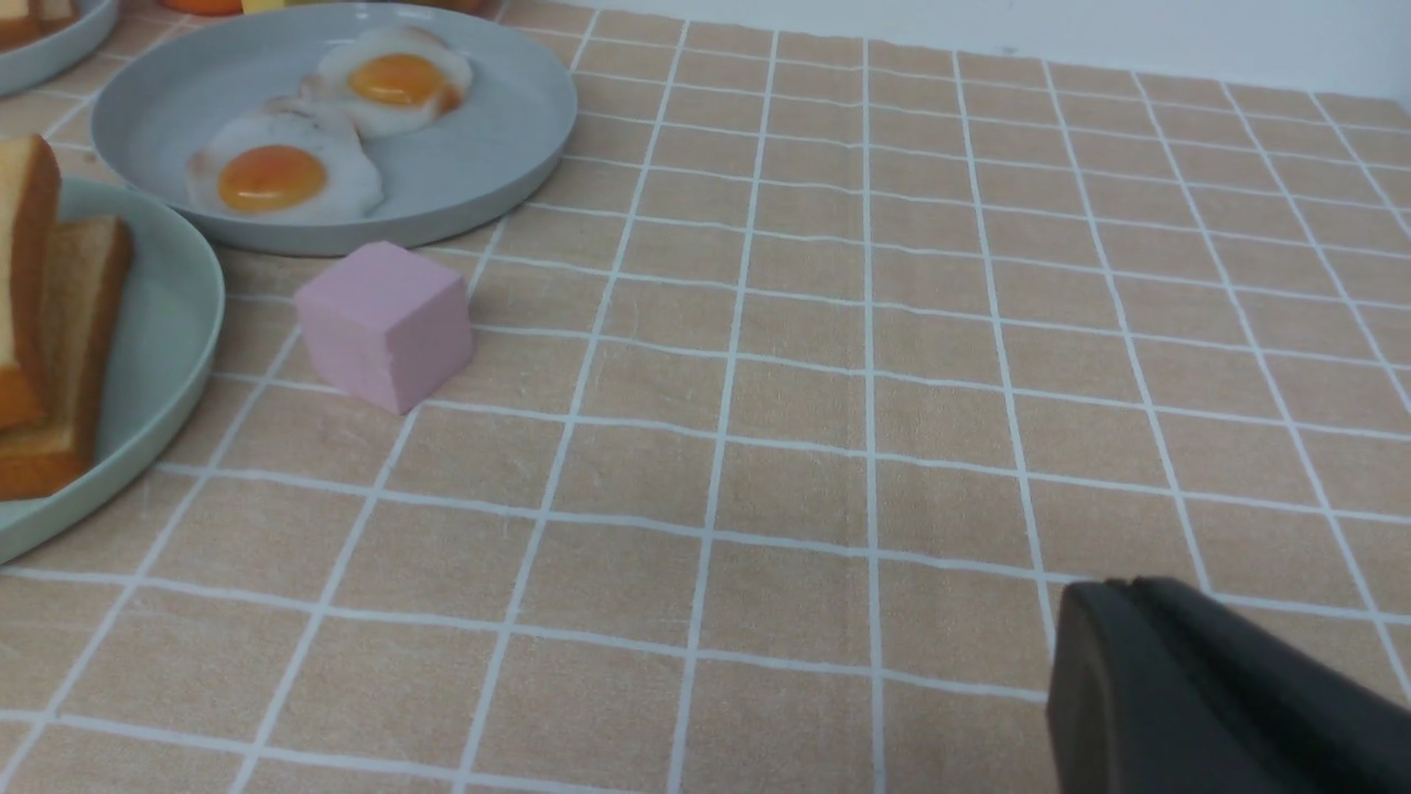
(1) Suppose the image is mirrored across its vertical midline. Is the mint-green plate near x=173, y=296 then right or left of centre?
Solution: Right
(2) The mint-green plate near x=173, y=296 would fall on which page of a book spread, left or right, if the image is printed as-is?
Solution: Left
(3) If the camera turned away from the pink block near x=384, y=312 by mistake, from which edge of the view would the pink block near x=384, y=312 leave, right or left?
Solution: Left
